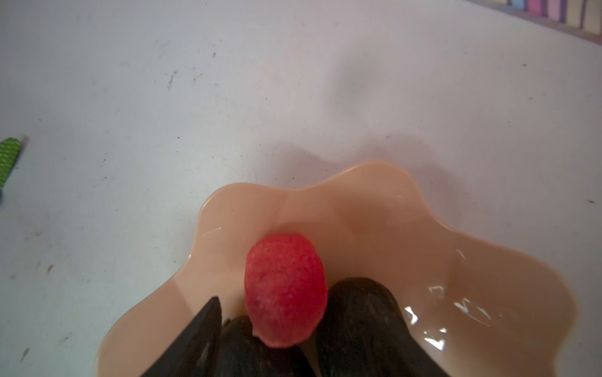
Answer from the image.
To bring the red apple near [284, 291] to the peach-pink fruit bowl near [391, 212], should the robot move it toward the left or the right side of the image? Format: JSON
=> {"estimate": "right"}
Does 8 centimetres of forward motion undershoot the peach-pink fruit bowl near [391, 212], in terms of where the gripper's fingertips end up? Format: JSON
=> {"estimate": false}
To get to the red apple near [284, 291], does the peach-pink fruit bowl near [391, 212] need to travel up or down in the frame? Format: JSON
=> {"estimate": "down"}
